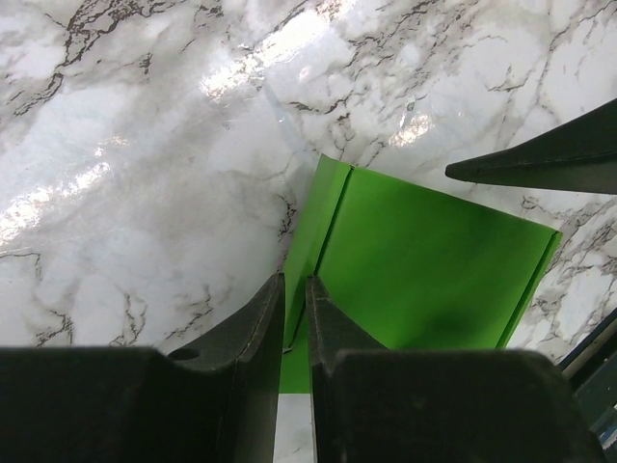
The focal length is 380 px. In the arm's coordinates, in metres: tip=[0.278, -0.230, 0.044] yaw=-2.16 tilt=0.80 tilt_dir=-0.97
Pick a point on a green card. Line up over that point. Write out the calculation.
Green card: at (431, 269)
Where the gripper would land: (292, 281)
Error right in the picture ≈ 0.064 m
Error up in the picture ≈ 0.001 m
Picture right, in the arm's axes = (cos(yaw), sin(yaw)) = (cos(-2.16), sin(-2.16)) = (-0.556, -0.831)
Picture up, in the arm's axes = (-sin(yaw), cos(yaw)) = (0.831, -0.556)
Move = error right * picture right + error up * picture up = 0.064 * (-0.556, -0.831) + 0.001 * (0.831, -0.556) = (-0.035, -0.054) m
Target = tip + move = (0.278, -0.230) + (-0.035, -0.054) = (0.243, -0.284) m
Length of the move = sqrt((-0.035)^2 + (-0.054)^2) = 0.064 m
Lined up before the move (within 0.02 m)? 0.064 >= 0.02, so no
